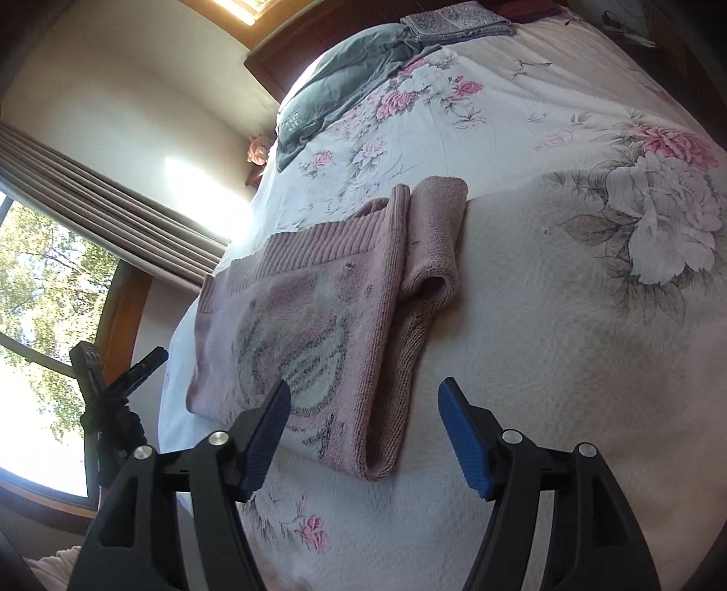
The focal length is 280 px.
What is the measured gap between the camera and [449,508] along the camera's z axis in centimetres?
12.2

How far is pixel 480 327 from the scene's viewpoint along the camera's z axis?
6.47 inches

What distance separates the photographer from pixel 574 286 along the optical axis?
14.6 cm

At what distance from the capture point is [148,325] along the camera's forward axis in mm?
1077

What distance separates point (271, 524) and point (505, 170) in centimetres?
54.5

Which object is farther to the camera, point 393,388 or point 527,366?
point 393,388

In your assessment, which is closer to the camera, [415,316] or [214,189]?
[415,316]

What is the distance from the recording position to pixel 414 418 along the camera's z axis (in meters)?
0.158

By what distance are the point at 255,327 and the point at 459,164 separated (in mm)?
425

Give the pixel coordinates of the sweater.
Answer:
(299,328)

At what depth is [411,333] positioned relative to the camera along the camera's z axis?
0.602 feet

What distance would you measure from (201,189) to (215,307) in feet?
4.598

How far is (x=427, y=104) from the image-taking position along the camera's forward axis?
0.581m

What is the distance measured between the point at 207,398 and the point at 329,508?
0.313 m

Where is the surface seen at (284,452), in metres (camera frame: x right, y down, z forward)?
(-0.074, 0.134, 0.230)

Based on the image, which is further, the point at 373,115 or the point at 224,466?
the point at 373,115

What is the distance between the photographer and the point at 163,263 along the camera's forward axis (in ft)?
3.483

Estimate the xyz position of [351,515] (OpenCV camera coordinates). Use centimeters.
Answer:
(-0.8, 14.1, 15.2)

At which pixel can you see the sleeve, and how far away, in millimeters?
(432, 254), 176 millimeters
